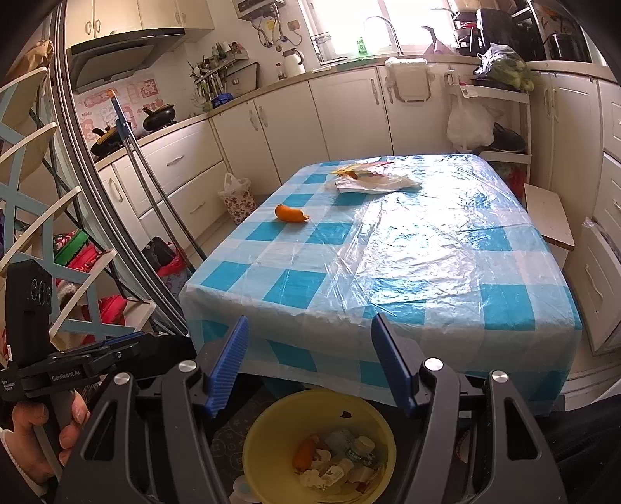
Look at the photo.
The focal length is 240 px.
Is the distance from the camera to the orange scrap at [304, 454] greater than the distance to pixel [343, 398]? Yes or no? yes
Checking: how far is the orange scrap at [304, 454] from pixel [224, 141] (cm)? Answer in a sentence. The distance from the orange scrap at [304, 454] to pixel [224, 141] is 170.3 cm.
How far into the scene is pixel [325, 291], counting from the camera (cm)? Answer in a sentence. From the viewpoint of this photo, pixel [325, 291] is 24.5 cm away.
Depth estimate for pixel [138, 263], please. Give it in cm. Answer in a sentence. Along the camera's viewing axis, pixel [138, 263] is 57.6 cm out.
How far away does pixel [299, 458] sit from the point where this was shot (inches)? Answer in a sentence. Along the camera's viewing axis, pixel [299, 458] is 14.4 in out.
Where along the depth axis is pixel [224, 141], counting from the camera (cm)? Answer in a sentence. From where the picture was taken, pixel [224, 141] is about 141.9 cm away.
